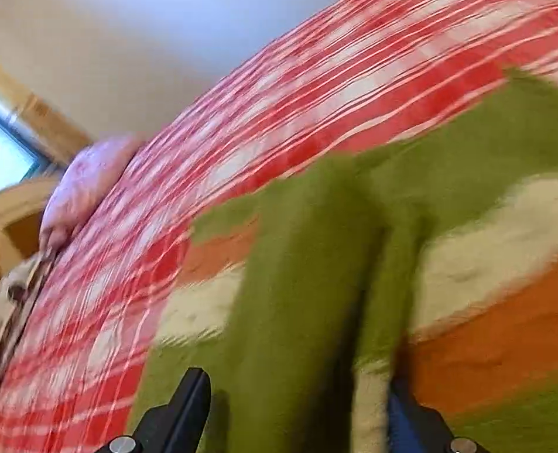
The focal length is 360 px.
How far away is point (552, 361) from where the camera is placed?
8.1cm

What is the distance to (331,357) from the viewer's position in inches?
4.24

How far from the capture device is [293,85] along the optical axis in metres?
0.482

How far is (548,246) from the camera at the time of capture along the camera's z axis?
103mm

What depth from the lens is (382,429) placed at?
0.092 m

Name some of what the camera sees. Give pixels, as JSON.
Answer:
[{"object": "folded green sleeve", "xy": [304, 288]}]

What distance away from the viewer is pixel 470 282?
0.115m

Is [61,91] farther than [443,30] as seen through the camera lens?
Yes

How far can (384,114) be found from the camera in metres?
0.259

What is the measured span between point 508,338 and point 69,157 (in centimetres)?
202.6

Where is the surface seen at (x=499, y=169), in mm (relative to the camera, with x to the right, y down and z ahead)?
(98, -29, 140)

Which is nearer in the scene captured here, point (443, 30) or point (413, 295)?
point (413, 295)

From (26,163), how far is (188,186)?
1.840 metres

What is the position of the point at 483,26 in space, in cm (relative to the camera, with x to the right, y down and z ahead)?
(18.6, -19.8, 26.2)

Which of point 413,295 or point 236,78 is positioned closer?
point 413,295

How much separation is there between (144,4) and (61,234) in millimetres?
1463

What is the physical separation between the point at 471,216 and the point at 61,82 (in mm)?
2543

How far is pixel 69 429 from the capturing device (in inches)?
11.22
